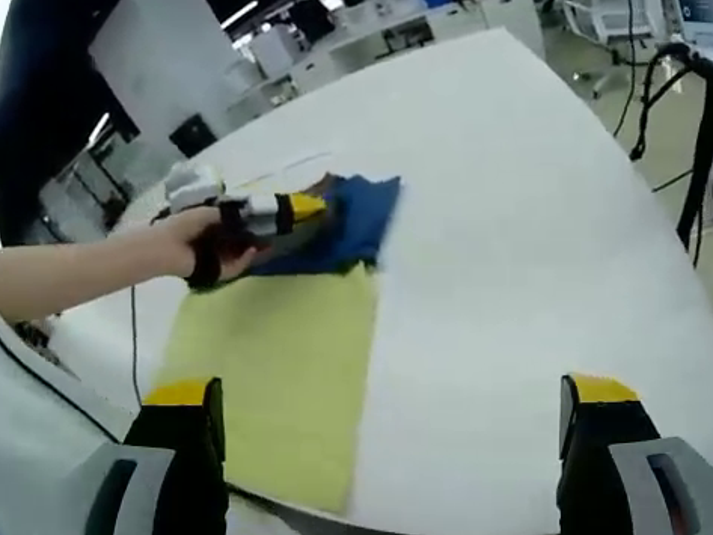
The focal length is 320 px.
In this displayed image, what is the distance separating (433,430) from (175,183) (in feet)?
1.184

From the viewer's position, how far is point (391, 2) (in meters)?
1.755

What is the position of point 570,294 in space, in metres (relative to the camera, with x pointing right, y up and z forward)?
(0.167, -0.025, 0.211)

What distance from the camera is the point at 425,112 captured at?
527 mm

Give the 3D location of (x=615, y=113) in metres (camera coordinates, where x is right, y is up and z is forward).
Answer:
(1.499, 0.880, 1.243)

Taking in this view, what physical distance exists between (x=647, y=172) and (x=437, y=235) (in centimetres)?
147.0

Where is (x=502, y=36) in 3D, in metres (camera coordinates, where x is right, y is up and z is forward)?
(0.405, 0.660, 0.668)

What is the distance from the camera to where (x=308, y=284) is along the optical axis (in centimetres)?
37.5

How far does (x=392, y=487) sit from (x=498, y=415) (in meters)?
0.092

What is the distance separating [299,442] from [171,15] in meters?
3.933

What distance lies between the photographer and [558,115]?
13.76 inches

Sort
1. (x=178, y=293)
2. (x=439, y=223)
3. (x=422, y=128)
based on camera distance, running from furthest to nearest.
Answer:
(x=178, y=293), (x=422, y=128), (x=439, y=223)

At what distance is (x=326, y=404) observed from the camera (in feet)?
0.859

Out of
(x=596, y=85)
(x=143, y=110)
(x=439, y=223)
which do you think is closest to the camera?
(x=439, y=223)

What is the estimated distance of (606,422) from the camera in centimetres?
6.3

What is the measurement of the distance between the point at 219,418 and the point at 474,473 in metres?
0.166

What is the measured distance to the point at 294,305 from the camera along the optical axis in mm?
362

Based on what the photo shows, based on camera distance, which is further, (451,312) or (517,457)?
(451,312)

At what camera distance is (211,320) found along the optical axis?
42.7 cm

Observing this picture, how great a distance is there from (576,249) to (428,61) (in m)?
0.768

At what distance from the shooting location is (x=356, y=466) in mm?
213

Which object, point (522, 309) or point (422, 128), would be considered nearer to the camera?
point (522, 309)

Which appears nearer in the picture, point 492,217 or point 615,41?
point 492,217
